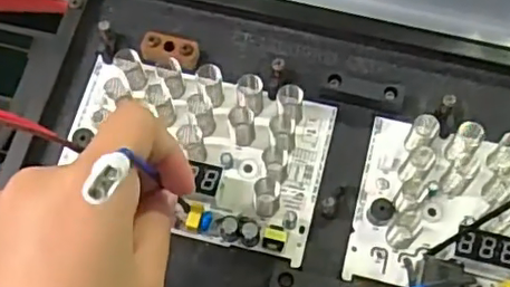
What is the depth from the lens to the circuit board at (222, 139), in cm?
33.3
